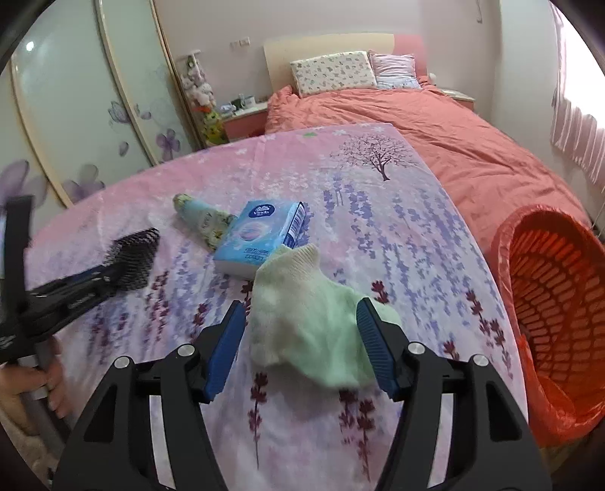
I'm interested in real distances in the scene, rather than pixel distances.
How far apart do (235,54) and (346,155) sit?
7.008 ft

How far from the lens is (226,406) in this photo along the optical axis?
109mm

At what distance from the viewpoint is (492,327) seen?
0.110 metres

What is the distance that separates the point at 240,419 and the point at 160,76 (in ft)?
7.626

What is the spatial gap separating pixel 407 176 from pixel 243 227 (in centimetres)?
18.2

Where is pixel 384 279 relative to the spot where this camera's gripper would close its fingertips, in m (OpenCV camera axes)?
(0.056, -0.013, 0.024)

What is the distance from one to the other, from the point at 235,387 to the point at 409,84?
2234 mm

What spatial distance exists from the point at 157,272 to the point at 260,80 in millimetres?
2188

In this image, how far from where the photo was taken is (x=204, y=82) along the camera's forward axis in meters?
1.559

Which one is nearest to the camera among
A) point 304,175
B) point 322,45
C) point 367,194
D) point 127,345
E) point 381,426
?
point 381,426

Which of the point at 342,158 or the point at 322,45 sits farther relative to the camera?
the point at 322,45

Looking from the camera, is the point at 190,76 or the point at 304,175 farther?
the point at 190,76

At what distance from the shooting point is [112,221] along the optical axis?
0.965 feet

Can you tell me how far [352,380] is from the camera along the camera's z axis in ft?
0.332

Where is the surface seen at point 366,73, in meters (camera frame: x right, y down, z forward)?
(0.540, -1.451, 1.503)

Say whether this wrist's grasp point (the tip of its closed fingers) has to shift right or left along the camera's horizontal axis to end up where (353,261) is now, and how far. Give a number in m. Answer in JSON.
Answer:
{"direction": "right", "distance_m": 0.036}

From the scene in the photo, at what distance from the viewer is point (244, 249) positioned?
16.4cm

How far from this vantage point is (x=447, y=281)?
142 mm

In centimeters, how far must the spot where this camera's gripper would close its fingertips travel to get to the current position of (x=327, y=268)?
4.7

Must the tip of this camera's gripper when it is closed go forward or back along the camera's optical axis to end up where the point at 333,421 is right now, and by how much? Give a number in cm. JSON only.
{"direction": "back", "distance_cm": 3.1}

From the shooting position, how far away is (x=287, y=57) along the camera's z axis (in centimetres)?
152.6

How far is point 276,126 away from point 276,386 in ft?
4.400

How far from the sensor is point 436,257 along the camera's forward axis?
0.157 meters

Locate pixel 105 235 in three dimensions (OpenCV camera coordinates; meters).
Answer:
(-0.312, -0.017, 0.270)

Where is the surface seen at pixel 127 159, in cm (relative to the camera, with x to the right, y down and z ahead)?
(-114.1, -56.4, 112.4)

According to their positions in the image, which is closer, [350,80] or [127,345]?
[127,345]

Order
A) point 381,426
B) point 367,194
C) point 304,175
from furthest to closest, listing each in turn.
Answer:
point 304,175
point 367,194
point 381,426
